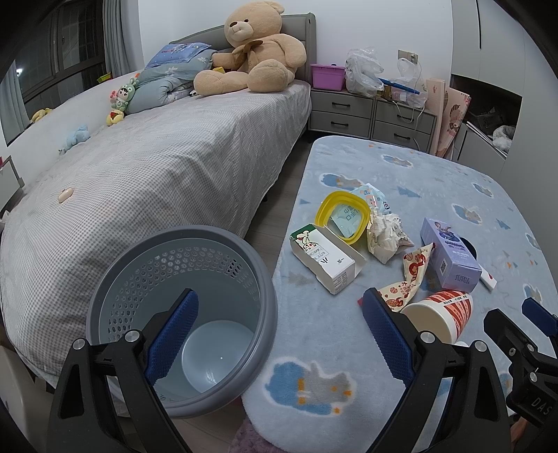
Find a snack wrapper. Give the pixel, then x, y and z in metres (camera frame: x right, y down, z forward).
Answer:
[408,275], at (0.163, 0.048, 0.235)

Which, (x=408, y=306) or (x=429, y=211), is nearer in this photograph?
(x=408, y=306)

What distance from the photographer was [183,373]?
0.341 metres

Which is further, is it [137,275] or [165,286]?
[165,286]

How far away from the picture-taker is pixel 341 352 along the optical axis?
0.625 ft

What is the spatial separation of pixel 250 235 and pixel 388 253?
27.73 inches

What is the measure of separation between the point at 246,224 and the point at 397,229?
601 millimetres

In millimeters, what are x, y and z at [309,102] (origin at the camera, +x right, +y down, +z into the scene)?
(197, -924, 1245)

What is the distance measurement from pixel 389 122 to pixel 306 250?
1.480 metres

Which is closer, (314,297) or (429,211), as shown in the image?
(314,297)

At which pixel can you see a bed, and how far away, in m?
[157, 167], 0.374 m

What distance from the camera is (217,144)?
1.676ft

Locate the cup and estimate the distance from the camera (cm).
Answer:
(443, 314), 14.0 cm

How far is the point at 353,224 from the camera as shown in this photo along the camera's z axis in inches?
11.46

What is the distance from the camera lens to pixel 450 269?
0.166 metres

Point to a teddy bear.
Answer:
(258, 49)

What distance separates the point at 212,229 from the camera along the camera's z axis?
0.298 m

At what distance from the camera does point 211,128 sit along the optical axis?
513mm

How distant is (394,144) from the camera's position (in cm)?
132.0

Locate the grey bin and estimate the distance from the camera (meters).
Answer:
(244, 244), 0.275 meters

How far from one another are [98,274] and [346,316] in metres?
0.381

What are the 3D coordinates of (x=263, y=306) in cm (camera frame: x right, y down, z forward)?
(-1.7, 7.0, 21.0)
